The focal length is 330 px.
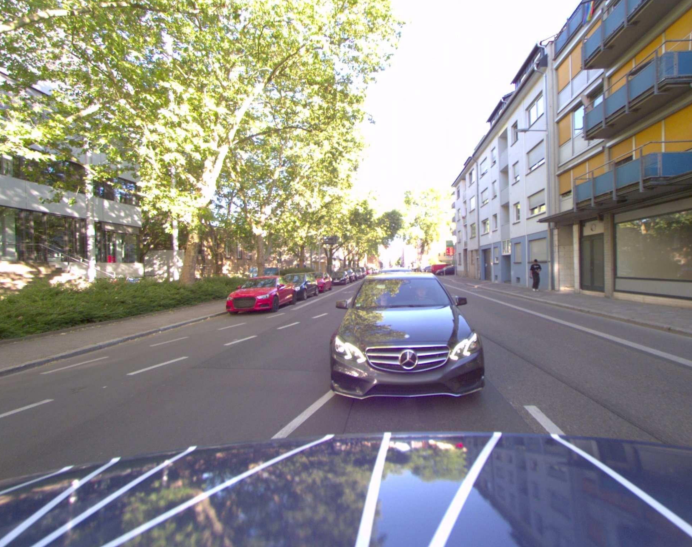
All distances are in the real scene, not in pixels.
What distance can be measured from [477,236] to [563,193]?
16779 millimetres

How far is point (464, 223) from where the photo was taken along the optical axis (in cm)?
3815

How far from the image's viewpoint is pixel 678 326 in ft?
22.7

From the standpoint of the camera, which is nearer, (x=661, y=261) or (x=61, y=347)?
(x=61, y=347)

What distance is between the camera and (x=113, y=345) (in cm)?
874

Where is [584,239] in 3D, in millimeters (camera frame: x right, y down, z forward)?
(10904, -1521, 13363)

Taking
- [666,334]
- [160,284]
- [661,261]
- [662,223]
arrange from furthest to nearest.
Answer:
[160,284]
[661,261]
[662,223]
[666,334]

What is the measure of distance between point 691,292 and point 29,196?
32.2 m

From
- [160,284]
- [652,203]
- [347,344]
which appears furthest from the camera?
[160,284]

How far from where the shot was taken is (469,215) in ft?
116

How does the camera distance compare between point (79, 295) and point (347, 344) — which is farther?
point (79, 295)

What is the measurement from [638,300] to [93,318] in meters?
17.7

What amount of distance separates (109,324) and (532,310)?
14.2m

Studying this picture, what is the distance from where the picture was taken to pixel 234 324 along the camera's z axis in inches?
443

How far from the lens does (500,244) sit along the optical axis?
24.7 meters

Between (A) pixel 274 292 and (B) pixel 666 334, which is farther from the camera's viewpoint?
(A) pixel 274 292

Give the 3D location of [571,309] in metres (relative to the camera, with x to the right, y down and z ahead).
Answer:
(8.22, 1.29, 10.72)

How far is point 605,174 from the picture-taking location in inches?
464

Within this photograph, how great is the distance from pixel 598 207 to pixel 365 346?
11.5 m

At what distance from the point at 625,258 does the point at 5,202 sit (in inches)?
1233

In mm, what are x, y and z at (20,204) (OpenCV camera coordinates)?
(-18457, -3989, 21564)

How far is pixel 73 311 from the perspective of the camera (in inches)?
407

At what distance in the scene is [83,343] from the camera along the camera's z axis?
900cm
